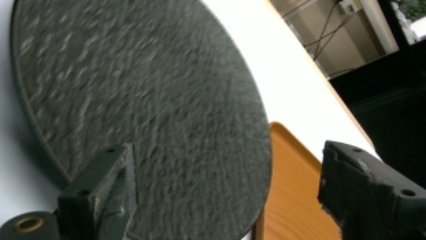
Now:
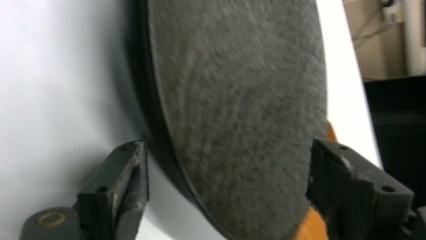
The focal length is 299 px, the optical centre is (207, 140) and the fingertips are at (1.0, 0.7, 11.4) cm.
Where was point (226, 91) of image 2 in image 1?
[138, 123]
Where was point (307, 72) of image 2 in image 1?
[233, 85]
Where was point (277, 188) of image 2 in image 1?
[221, 195]
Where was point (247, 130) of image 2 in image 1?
[172, 152]
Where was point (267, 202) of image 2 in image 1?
[210, 209]
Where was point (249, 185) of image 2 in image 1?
[184, 199]
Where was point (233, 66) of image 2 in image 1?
[142, 101]
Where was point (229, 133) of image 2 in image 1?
[149, 159]
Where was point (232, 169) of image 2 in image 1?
[159, 189]
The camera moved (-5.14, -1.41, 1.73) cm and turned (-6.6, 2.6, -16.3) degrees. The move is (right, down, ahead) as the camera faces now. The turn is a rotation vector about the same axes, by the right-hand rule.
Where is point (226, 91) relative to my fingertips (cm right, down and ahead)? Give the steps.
Same point in image 1: (138, 123)
Lens distortion: small
Corrected for the turn = (138, 123) rotated by (6.6, -2.6, 16.3) degrees = (135, 67)
Disparity in x = 135 − 226 = -91 px
Pixels from centre = 135 − 207 = -72 px
Depth = (focal length × move right − pixels from centre × move ahead) / disparity = (299 × (-5.14) − (-72) × 1.73) / (-91) = (-1536.86 − (-124.56)) / (-91) = -1412.3 / (-91) = 15.5 cm
Right of the camera = (x − centre x) × depth / focal length = (226 − 207) × 15.5 / 299 = 1.0 cm
Down from the camera = (y − centre y) × depth / focal length = (91 − 140) × 15.5 / 299 = -2.5 cm
From the fingertips = (right, down, depth) − fingertips = (1.0, -2.5, 15.5) − (1.0, 0.7, 11.4) = (0.0, -3.2, 4.1) cm
Between the fingers? no
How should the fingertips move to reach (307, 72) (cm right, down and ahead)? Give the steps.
Same point in image 1: (233, 85)
Lens distortion: small
Corrected for the turn = (233, 85) rotated by (6.6, -2.6, 16.3) degrees = (240, 57)
Disparity in x = 240 − 307 = -67 px
Pixels from centre = 240 − 207 = 33 px
Depth = (focal length × move right − pixels from centre × move ahead) / disparity = (299 × (-5.14) − 33 × 1.73) / (-67) = (-1536.86 − 57.09) / (-67) = -1593.95 / (-67) = 23.8 cm
Right of the camera = (x − centre x) × depth / focal length = (307 − 207) × 23.8 / 299 = 8.0 cm
Down from the camera = (y − centre y) × depth / focal length = (72 − 140) × 23.8 / 299 = -5.4 cm
From the fingertips = (right, down, depth) − fingertips = (8.0, -5.4, 23.8) − (1.0, 0.7, 11.4) = (7.0, -6.1, 12.4) cm
Between the fingers? no
